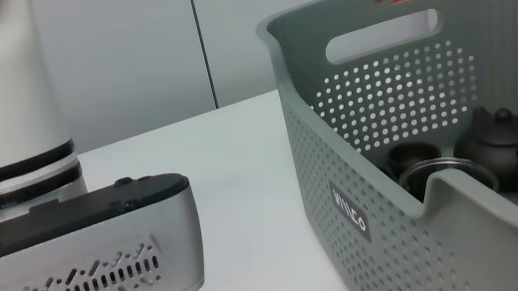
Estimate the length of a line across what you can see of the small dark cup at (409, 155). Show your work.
True span ≈ 4.6 cm
Edge pixels: (390, 166), (430, 144)
Apparent span = √((430 − 390)² + (166 − 144)²) = 46 px
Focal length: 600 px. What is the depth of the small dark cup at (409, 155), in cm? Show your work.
Distance = focal length × true span / apparent span = 600 × 4.6 / 46 = 60.0 cm
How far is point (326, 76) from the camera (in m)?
0.562
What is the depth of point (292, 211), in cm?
58.5
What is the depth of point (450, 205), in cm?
27.1
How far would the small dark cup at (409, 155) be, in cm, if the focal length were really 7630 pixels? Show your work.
Distance = focal length × true span / apparent span = 7630 × 4.6 / 46 = 763.0 cm
